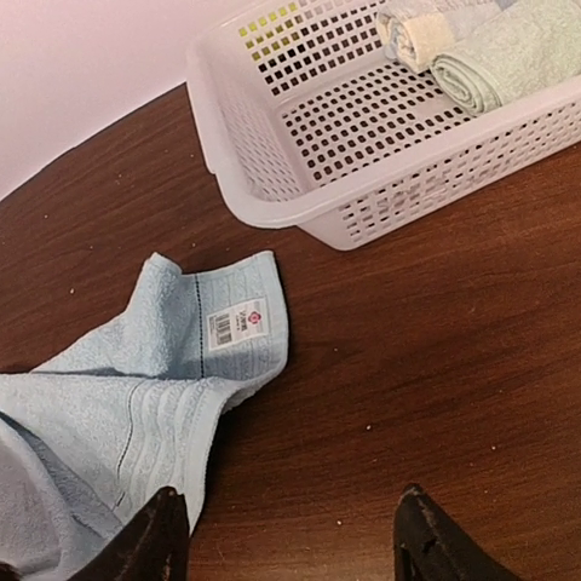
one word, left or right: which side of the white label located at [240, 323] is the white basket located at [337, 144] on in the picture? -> Right
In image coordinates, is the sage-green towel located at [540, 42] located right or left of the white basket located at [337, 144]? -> Right
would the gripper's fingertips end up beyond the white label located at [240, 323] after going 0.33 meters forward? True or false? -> True
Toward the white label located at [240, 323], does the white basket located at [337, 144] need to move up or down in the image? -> Down
